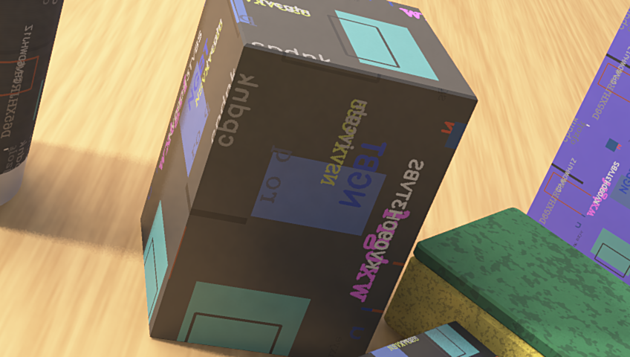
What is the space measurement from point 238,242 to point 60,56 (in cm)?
21.2

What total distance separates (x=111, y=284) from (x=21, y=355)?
0.170ft

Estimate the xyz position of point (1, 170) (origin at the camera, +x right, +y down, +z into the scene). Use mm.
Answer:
(-112, -3, 385)

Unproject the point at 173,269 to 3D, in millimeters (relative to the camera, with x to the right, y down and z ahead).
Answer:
(-45, 29, 345)

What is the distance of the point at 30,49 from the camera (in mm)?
363

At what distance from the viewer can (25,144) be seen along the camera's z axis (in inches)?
15.44

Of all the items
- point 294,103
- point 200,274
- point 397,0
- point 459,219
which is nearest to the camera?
point 294,103

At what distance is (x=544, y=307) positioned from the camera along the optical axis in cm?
38.4

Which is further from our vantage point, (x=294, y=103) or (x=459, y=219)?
(x=459, y=219)

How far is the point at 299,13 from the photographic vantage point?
1.129ft

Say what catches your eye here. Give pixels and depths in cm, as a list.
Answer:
- box (297, 173): 33.4 cm

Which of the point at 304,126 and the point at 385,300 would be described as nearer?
the point at 304,126

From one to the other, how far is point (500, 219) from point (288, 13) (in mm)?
141

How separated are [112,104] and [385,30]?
0.178 meters

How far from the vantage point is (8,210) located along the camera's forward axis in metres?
0.395

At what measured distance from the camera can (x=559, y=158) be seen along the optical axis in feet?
1.590

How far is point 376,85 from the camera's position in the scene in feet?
1.059

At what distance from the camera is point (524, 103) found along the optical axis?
66.8 centimetres
